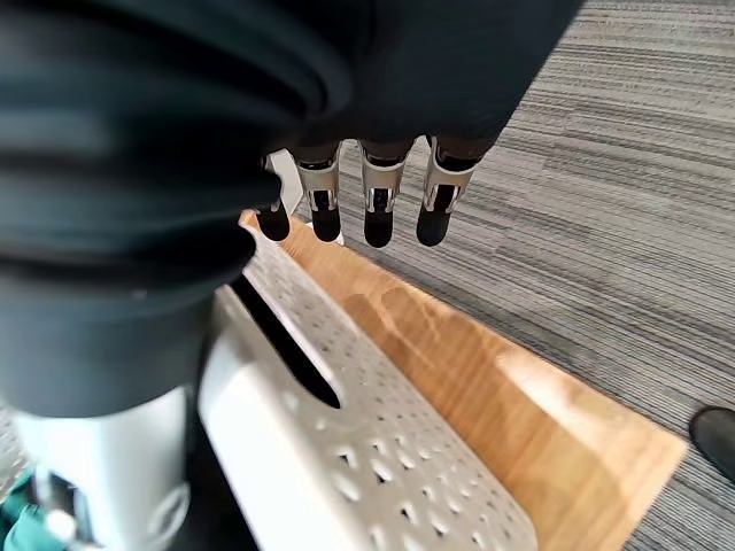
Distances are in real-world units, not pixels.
How much is the distance from the spot at pixel (345, 109) to the spot at pixel (89, 476)? No need to be exact. Tell me briefly. -> Close to 7 cm.
How much is the distance from the spot at pixel (722, 530) to the spot at pixel (566, 454)? No need to be exact. Tell me briefly. -> Close to 48 cm.
How much is the distance from the spot at pixel (134, 490) to the spot at pixel (162, 278)? No need to be exact. Tell me briefly. -> Close to 3 cm.
Camera-wise, the spot at pixel (722, 530) or the spot at pixel (162, 278), which is closer? Tell me briefly. -> The spot at pixel (162, 278).
Depth estimate for the spot at pixel (345, 109), please. No need to be exact. Answer in a sentence. -> I'd say 6 cm.
